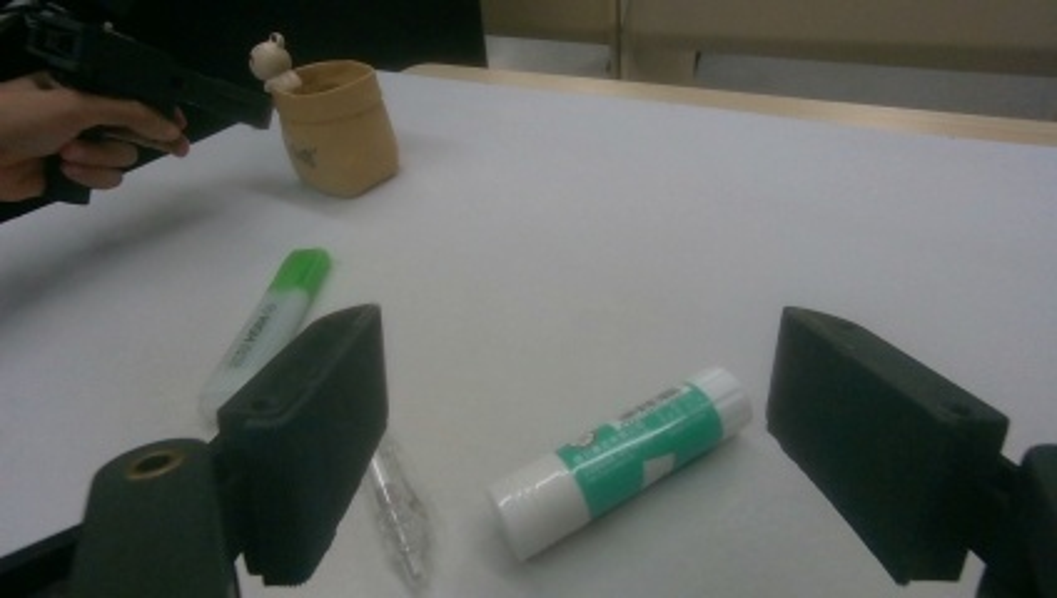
Which of the image's two halves, right or left, should you print if you want the green cap at pixel (305, 265) in the print?
Answer: Left.
If the camera rolled a full turn around its lens axis, which side of the image would the small tan pouch-shaped pen holder at pixel (340, 138) be on, left or right?
Answer: Left.
I want a half-size crop that includes the small tan pouch-shaped pen holder at pixel (340, 138). Which half do I discard, right or left?
Answer: Right.
